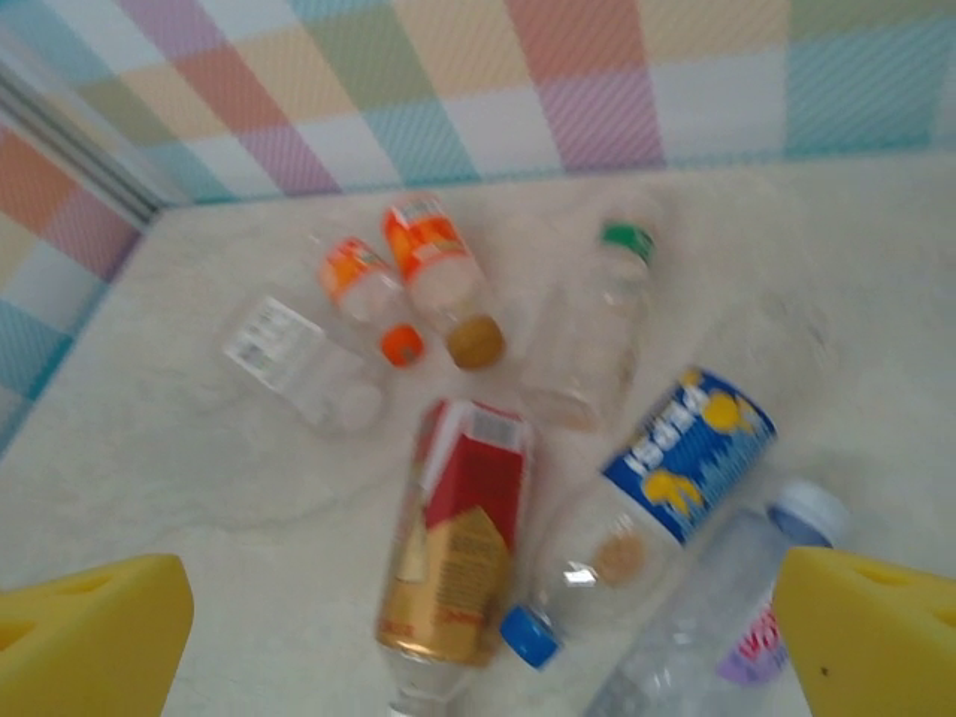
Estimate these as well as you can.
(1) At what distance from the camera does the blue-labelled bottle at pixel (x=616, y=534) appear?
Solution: About 30 cm.
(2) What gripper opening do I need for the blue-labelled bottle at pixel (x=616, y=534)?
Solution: 5 cm
